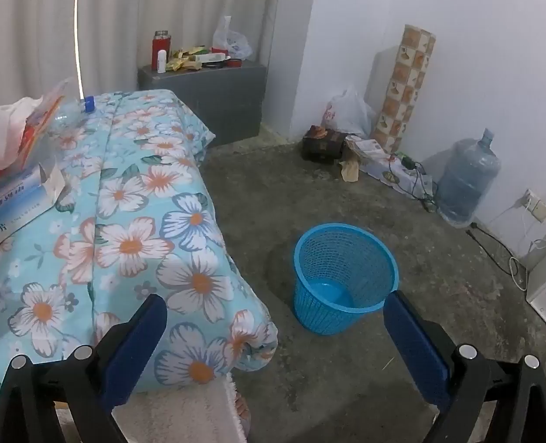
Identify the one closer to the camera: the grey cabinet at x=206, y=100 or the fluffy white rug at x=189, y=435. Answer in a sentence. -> In the comparison between the grey cabinet at x=206, y=100 and the fluffy white rug at x=189, y=435, the closer to the camera is the fluffy white rug.
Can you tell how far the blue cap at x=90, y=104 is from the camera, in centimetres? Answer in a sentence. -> The blue cap at x=90, y=104 is at a depth of 36.7 centimetres.
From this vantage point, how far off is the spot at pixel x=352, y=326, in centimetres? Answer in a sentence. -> Relative to the camera, the spot at pixel x=352, y=326 sits at a depth of 71.0 centimetres.
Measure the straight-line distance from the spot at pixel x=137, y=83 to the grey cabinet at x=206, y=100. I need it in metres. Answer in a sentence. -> Taking depth into account, the spot at pixel x=137, y=83 and the grey cabinet at x=206, y=100 are 0.360 metres apart.
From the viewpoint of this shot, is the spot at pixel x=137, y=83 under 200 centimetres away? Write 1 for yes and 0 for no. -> 1
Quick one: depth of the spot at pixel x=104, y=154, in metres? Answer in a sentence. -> The depth of the spot at pixel x=104, y=154 is 0.305 metres.
